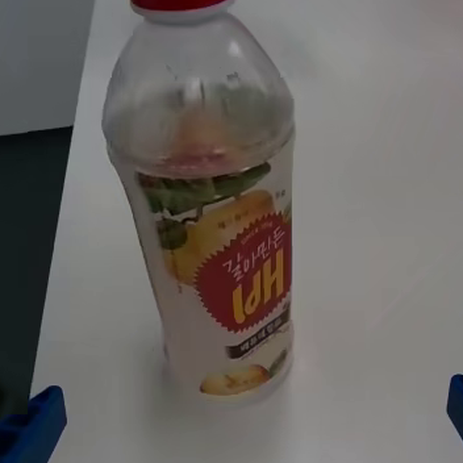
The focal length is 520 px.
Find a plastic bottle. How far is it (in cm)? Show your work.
Pixel: (200, 138)
Edge pixels: (109, 150), (292, 150)
Size in the image = 292 - 109 = 183 px
Real size ≈ 6.1 cm
Depth = focal length × real size / size in the image = 520 × 6.1 / 183 = 17.3 cm
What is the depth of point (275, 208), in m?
0.190
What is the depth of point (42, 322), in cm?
29.0
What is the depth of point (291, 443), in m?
0.242
